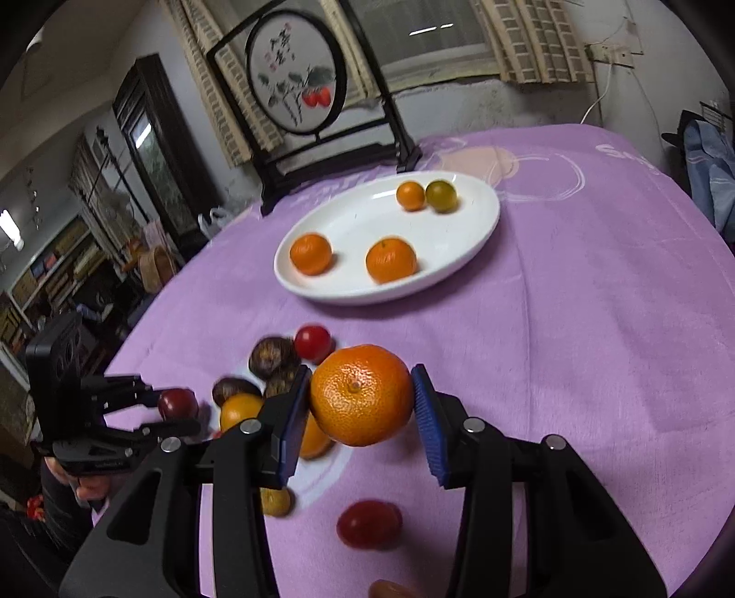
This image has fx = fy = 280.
1. From the camera's point of view, is the surface at (505, 149) or the surface at (240, 440) farther away?
A) the surface at (505, 149)
B) the surface at (240, 440)
A
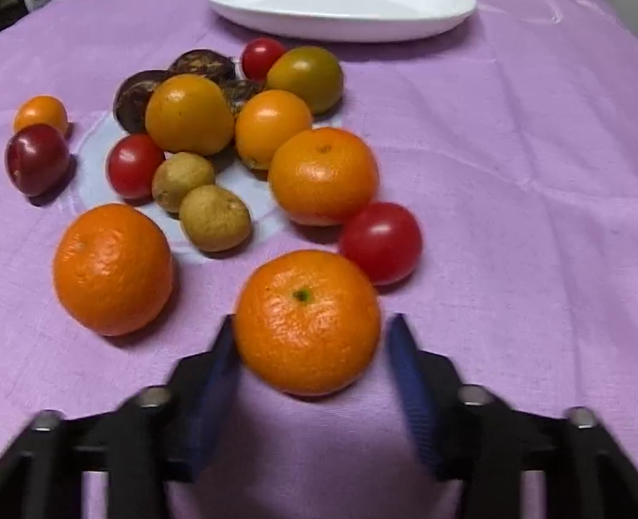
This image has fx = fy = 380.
2. From the camera's point of view, is the surface at (354, 286) or the surface at (410, 222) farther away?
A) the surface at (410, 222)
B) the surface at (354, 286)
A
